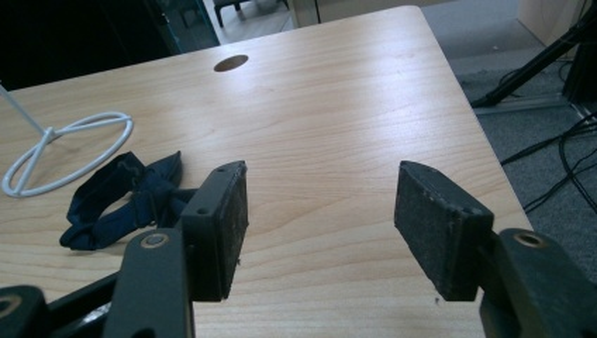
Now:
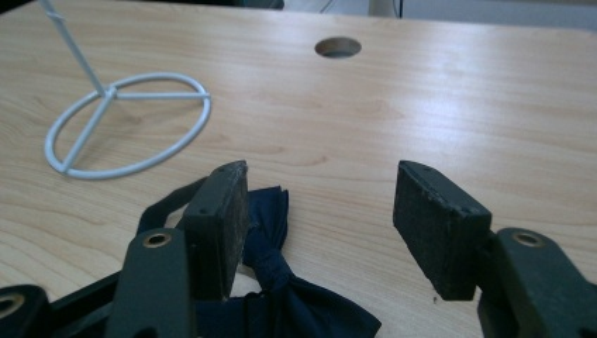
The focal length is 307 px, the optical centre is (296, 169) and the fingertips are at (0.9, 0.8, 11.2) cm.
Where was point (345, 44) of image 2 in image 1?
[238, 60]
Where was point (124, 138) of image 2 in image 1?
[66, 163]
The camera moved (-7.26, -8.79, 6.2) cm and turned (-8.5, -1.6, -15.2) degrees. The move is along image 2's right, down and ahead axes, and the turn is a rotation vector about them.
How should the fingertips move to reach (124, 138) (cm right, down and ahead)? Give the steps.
Same point in image 1: (66, 163)
Lens distortion: small
With the camera's turn undone = (66, 163) rotated by (8.5, 1.6, 15.2) degrees = (88, 58)
Parallax in y = 58 − 138 = -80 px
Pixels from centre = 58 − 169 = -111 px
Depth = (focal length × move down − pixels from centre × move ahead) / parallax = (307 × (-8.79) − (-111) × 6.2) / (-80) = (-2698.53 − (-688.2)) / (-80) = -2010.33 / (-80) = 25.1 cm
Right of the camera = (x − centre x) × depth / focal length = (124 − 296) × 25.1 / 307 = -14.1 cm
Down from the camera = (y − centre y) × depth / focal length = (138 − 169) × 25.1 / 307 = -2.5 cm
Offset = (right, down, depth) − fingertips = (-14.1, -2.5, 25.1) − (0.9, 0.8, 11.2) = (-15.0, -3.3, 13.9) cm
Would closing now pinch that exact spot? no
